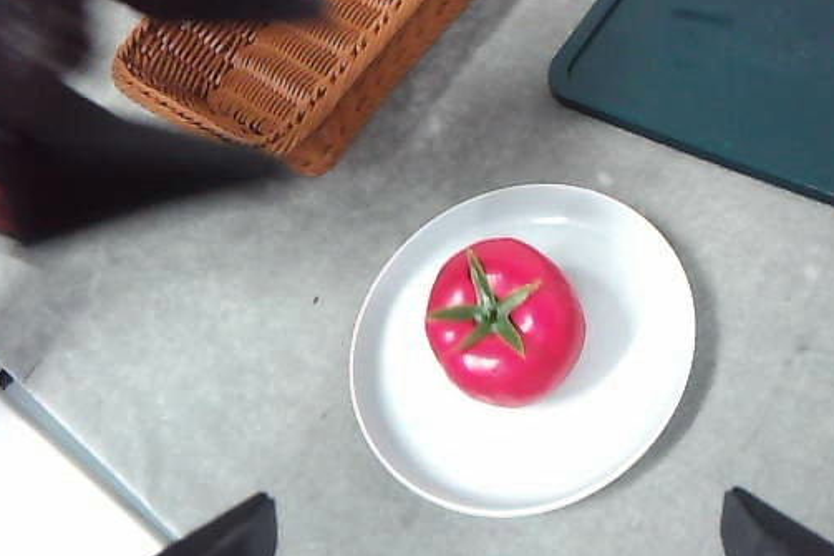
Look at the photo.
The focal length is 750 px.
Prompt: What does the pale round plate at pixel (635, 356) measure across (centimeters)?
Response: ~18.4 cm

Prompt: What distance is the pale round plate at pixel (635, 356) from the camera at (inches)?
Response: ~14.9 in

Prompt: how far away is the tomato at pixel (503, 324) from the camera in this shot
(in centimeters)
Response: ~33.7 cm

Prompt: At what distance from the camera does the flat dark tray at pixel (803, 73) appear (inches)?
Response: ~16.4 in

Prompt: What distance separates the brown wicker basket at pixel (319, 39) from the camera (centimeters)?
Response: ~54.5 cm

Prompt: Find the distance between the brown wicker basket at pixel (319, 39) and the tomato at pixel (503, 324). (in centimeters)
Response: ~32.4 cm

